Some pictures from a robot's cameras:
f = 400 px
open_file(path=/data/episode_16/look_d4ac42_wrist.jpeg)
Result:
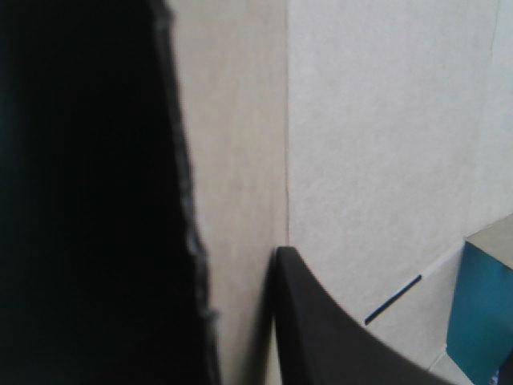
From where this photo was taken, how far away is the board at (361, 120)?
From the viewpoint of this photo, the board at (361, 120) is 17.3 centimeters away.
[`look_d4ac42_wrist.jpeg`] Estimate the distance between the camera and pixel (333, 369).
The distance from the camera to pixel (333, 369) comes out to 6.1 centimeters.
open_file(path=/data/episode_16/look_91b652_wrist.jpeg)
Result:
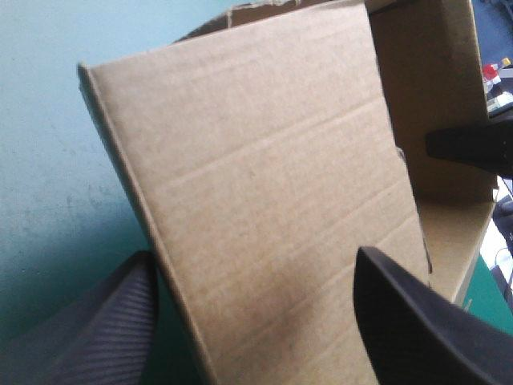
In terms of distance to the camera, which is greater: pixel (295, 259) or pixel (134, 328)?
Comparing how far pixel (295, 259) and pixel (134, 328) are from the camera, the farther is pixel (295, 259).
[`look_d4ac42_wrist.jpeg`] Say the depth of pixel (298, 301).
Pixel (298, 301) appears at a camera distance of 8.6 centimeters.
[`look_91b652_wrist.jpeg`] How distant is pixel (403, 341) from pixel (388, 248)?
Taking depth into account, pixel (388, 248) and pixel (403, 341) are 7.8 centimeters apart.
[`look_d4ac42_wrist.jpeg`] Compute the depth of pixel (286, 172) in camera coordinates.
Pixel (286, 172) appears at a camera distance of 14.7 centimeters.
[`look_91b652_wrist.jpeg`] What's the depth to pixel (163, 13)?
Looking through the camera, pixel (163, 13) is about 52.1 centimeters away.
